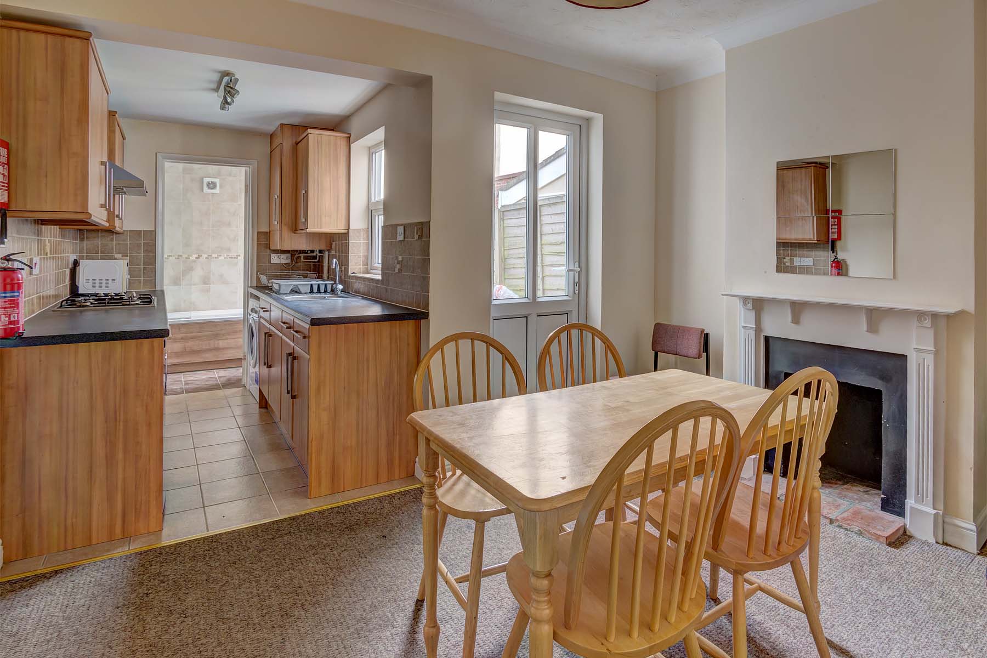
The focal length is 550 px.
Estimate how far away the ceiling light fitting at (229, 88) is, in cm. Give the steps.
Edge pixels: (228, 71), (228, 111)
True size ≈ 27.0 cm
Size in the image = 111 − 71 = 40 px
Distance = focal length × true size ÷ size in the image = 550 × 27.0 ÷ 40 = 371.2 cm
